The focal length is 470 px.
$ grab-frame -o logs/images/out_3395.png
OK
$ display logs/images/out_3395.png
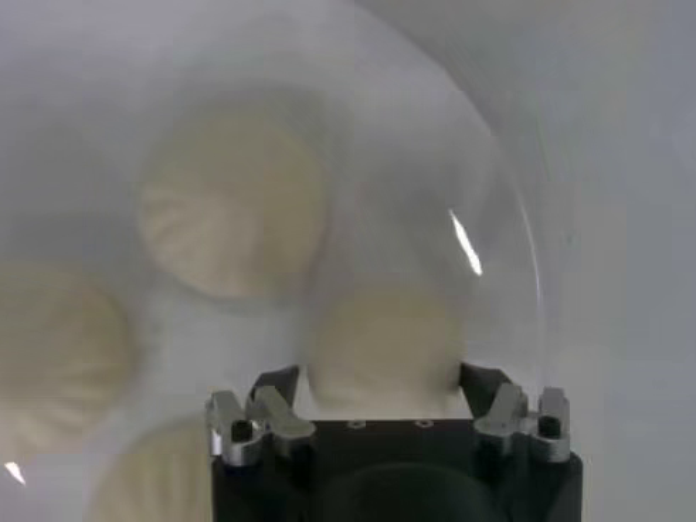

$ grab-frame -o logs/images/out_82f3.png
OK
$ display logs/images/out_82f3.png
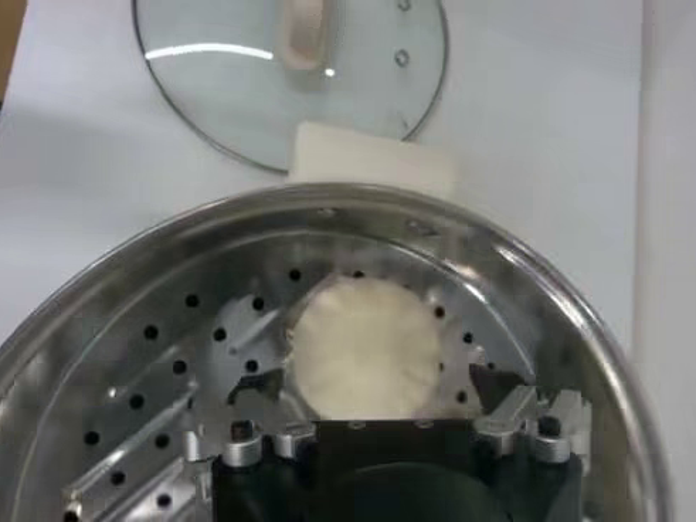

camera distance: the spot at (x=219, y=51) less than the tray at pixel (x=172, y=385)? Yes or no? No
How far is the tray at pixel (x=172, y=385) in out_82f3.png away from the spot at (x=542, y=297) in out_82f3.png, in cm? Looks like 18.6 cm.
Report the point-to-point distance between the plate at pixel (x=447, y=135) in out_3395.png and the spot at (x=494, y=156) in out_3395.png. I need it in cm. Looks like 2.5 cm.
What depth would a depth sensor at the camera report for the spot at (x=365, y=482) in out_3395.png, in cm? It's 13.3 cm away.
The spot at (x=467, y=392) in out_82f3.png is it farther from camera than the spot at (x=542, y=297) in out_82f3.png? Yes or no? Yes
